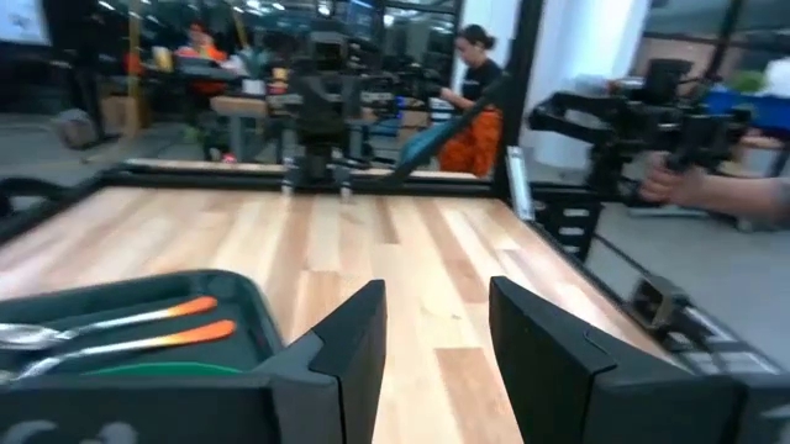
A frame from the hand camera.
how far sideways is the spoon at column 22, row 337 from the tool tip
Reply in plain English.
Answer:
Approximately 31.9 centimetres left.
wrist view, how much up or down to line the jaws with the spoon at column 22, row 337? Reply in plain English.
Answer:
You need 14.1 centimetres down.
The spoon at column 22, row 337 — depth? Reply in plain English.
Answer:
32.5 centimetres, roughly.
